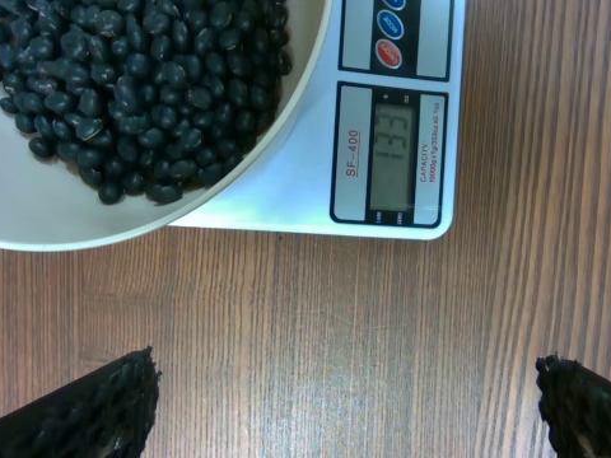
Looking at the display, how wide is it? No need to be exact. Write numbers in words.
nineteen millimetres
What's the biggest dimension of the display? No need to be exact. Write numbers in words.
fifty-one millimetres
Quick one: the scale or the white bowl, which is farther out from the camera?
the scale
Give me the range from the camera to the display. No need to be exact. Write numbers in words.
two hundred three millimetres
distance the display near (390,199) and the scale near (355,180)
No need to be exact. Write numbers in words.
nineteen millimetres
